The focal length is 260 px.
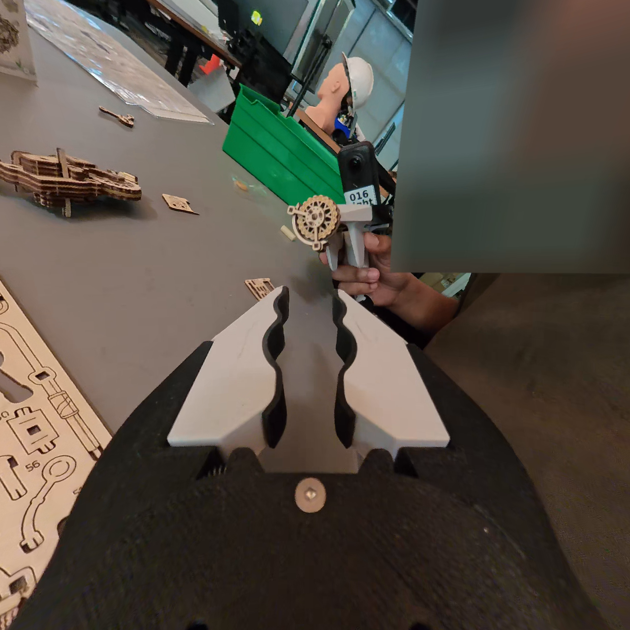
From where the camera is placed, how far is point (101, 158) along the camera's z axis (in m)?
0.250

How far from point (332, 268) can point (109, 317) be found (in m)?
0.190

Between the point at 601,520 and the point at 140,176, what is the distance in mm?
430

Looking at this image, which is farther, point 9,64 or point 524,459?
point 9,64

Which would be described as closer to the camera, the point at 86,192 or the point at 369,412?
the point at 369,412

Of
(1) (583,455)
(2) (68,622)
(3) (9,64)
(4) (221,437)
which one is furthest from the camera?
(3) (9,64)

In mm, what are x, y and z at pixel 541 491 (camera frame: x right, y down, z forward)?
(134, 105, 157)

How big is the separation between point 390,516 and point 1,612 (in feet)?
0.401

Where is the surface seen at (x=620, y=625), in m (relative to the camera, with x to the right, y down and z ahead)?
(0.131, 0.133, 0.113)

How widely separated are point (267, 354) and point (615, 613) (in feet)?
0.625

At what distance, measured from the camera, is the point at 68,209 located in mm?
182

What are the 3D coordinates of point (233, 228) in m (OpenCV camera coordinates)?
(-0.098, -0.104, 0.319)

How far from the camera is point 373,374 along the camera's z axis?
0.082 m

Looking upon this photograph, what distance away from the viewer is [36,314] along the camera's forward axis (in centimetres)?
13.6

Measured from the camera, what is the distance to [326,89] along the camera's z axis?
1.468m

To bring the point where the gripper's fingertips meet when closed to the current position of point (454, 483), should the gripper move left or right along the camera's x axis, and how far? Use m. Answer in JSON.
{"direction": "right", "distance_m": 0.029}

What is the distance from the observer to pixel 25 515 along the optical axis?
3.63 inches

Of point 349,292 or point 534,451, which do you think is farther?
point 349,292

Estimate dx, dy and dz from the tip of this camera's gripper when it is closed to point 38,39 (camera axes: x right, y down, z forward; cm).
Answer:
(-33.8, -32.3, 17.1)

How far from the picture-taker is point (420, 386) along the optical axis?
0.255 ft

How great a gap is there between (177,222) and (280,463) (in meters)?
0.235

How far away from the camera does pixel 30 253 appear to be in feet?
0.503

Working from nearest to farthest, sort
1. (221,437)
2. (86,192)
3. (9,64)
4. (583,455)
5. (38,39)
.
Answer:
(221,437) < (583,455) < (86,192) < (9,64) < (38,39)

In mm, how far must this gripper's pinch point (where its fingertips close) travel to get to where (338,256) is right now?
165

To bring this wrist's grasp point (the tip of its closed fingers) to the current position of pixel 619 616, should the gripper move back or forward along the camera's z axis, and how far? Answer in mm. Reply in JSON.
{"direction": "back", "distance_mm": 38}

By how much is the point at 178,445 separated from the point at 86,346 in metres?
0.119

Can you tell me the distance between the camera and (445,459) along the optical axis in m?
0.060
